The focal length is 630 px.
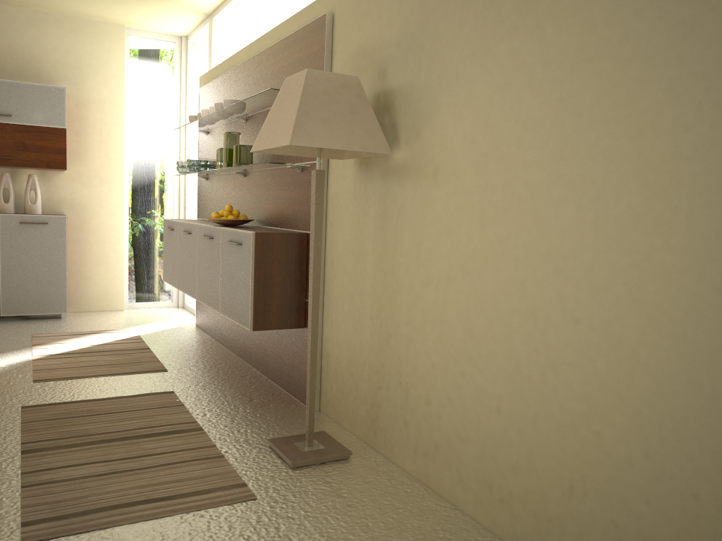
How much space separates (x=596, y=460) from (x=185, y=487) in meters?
1.64

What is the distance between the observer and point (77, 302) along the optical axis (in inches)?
257

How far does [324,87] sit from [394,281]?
93cm

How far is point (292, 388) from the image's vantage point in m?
3.92

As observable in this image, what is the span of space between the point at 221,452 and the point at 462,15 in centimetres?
222

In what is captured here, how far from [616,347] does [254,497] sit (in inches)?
60.6

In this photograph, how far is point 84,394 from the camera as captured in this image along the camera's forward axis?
3.80 meters

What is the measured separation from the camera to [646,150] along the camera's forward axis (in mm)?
1745

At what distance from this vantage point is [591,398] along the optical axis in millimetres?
1922

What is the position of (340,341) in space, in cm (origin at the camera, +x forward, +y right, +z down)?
(341, -11, 39)

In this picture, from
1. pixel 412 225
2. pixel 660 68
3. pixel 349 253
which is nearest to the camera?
pixel 660 68

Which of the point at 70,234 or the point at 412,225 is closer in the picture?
the point at 412,225

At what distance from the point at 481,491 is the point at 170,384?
2412 millimetres

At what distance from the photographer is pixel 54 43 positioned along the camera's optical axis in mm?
6182

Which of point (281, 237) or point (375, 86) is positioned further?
point (281, 237)

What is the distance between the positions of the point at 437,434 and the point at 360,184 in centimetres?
131

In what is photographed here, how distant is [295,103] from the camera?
2.68m

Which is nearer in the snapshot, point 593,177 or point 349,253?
point 593,177

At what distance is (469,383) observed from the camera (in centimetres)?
244

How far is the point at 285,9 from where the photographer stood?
438 cm

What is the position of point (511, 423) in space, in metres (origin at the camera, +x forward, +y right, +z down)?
(2.24, 0.54, 0.55)

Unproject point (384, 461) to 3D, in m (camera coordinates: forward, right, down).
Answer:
(2.97, 0.11, 0.91)

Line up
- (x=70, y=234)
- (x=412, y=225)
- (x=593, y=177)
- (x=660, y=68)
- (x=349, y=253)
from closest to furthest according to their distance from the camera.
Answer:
(x=660, y=68), (x=593, y=177), (x=412, y=225), (x=349, y=253), (x=70, y=234)
